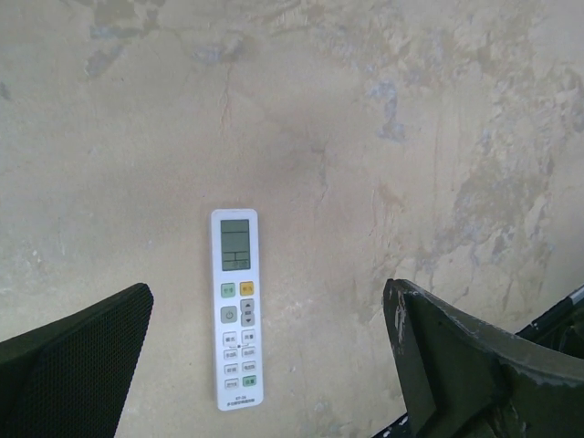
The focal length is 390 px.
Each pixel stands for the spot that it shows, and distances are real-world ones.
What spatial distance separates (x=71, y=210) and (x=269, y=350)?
0.183m

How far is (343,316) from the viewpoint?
0.342 m

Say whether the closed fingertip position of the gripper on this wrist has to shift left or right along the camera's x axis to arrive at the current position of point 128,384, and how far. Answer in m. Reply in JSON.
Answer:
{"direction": "left", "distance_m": 0.044}

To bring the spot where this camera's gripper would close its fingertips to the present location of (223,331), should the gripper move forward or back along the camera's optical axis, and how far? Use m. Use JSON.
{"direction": "forward", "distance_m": 0.137}

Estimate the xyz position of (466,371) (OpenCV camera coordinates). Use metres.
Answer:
(0.038, 0.033, 0.084)

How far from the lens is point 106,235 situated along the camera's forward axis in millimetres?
279

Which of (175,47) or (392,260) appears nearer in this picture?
(175,47)

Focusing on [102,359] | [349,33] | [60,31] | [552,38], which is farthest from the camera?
[552,38]

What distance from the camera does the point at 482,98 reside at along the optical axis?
15.73 inches

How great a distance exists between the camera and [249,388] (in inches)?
11.50

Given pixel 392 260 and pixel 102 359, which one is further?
pixel 392 260

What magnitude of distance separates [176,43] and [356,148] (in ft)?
0.554

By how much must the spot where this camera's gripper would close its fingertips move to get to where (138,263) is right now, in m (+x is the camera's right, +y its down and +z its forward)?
(-0.105, 0.007, 0.137)

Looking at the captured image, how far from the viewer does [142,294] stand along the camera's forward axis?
0.441 feet

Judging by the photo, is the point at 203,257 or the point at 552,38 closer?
the point at 203,257

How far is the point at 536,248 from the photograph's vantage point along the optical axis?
1.384 ft

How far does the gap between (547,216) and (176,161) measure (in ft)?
1.293

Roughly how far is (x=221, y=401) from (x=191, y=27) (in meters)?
0.282

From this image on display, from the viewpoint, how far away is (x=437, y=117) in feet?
1.244

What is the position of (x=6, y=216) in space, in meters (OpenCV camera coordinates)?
(-0.189, -0.002, 0.258)

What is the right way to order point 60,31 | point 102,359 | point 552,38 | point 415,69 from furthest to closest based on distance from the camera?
point 552,38 → point 415,69 → point 60,31 → point 102,359

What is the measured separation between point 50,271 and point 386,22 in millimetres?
347

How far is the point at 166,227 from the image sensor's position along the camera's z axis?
0.293 metres

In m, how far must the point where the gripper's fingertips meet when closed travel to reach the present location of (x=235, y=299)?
0.150

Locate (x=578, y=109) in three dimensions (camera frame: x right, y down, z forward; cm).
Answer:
(33.1, -12.7, 44.9)

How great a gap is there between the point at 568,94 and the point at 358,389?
0.402 metres

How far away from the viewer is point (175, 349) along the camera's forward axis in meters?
0.293
